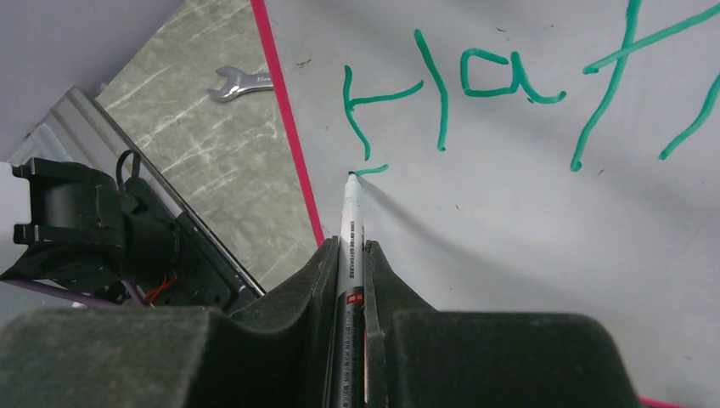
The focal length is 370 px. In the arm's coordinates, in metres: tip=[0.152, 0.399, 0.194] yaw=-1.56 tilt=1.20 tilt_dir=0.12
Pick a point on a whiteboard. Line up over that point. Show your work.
Whiteboard: pixel (511, 229)
Going straight down, the gripper lands at: (352, 248)
Offset right in the image: about 0.066 m
Offset up in the image: about 0.015 m
Image right, in the arm's axes = (cos(yaw), sin(yaw)) = (cos(-1.56), sin(-1.56)) = (0.011, -1.000)
Image up, in the arm's axes = (-sin(yaw), cos(yaw)) = (1.000, 0.011)
Move = offset right * image right + offset up * image up = 0.066 * (0.011, -1.000) + 0.015 * (1.000, 0.011) = (0.016, -0.066) m
Goal = tip + move = (0.152, 0.399) + (0.016, -0.066) = (0.168, 0.333) m
Distance to move = sqrt(0.016^2 + (-0.066)^2) = 0.068 m
Lined up before the move (within 0.02 m)? 0.068 >= 0.02, so no
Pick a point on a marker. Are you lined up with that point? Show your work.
Marker: pixel (348, 350)
Going straight down, the gripper lands at: (352, 248)
Offset right in the image: about 0.014 m
Offset up in the image: about -0.035 m
Image right, in the arm's axes = (cos(yaw), sin(yaw)) = (cos(-1.56), sin(-1.56)) = (0.011, -1.000)
Image up, in the arm's axes = (-sin(yaw), cos(yaw)) = (1.000, 0.011)
Move = offset right * image right + offset up * image up = 0.014 * (0.011, -1.000) + (-0.035) * (1.000, 0.011) = (-0.035, -0.014) m
Goal = tip + move = (0.152, 0.399) + (-0.035, -0.014) = (0.117, 0.385) m
Distance to move = sqrt((-0.035)^2 + (-0.014)^2) = 0.038 m
Lined up (within 0.02 m)? 0.038 >= 0.02, so no
